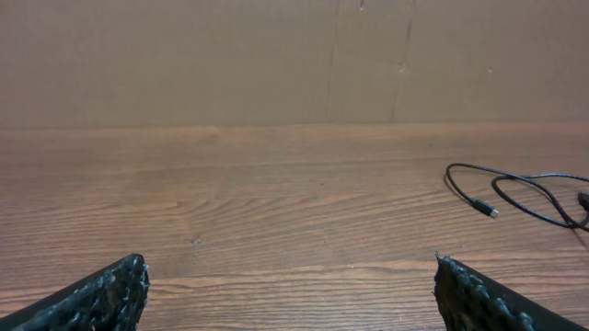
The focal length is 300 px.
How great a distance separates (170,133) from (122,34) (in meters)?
0.185

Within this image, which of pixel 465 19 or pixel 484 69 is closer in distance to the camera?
pixel 465 19

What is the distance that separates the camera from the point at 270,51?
555mm

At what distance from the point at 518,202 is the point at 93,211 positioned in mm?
562

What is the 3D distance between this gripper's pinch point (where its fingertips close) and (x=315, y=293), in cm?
20.4

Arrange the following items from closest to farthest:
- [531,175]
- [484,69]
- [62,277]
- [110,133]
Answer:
[62,277]
[531,175]
[110,133]
[484,69]

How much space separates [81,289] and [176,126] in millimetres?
575

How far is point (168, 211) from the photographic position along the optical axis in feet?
1.222

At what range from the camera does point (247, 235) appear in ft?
1.122

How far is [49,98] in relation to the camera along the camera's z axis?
54.5 cm

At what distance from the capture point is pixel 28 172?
0.438m

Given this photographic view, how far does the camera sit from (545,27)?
59.2cm

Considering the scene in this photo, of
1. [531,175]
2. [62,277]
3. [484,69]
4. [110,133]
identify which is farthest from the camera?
[484,69]

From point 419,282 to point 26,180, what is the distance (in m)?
0.527

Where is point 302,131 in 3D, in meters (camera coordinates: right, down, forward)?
(0.014, -0.069, 0.597)

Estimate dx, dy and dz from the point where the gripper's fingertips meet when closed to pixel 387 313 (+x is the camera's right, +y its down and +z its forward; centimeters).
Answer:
(8.3, 9.7, 16.9)

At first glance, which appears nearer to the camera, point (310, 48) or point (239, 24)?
point (239, 24)

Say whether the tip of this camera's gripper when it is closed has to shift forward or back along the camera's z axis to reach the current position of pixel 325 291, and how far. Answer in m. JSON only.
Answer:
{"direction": "forward", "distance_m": 0.186}

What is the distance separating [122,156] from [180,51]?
0.212 meters

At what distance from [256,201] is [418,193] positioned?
228mm

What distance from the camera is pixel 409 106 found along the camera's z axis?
64.0cm

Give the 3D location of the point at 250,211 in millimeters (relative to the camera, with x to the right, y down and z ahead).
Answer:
(-56, 58, 378)

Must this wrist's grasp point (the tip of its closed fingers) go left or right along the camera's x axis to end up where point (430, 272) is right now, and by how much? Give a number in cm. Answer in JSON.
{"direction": "right", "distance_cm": 13.9}

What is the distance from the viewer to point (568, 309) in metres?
0.273

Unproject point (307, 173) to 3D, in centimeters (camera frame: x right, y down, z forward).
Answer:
(1.9, 1.2, 46.0)

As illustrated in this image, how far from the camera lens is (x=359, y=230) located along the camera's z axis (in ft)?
1.166
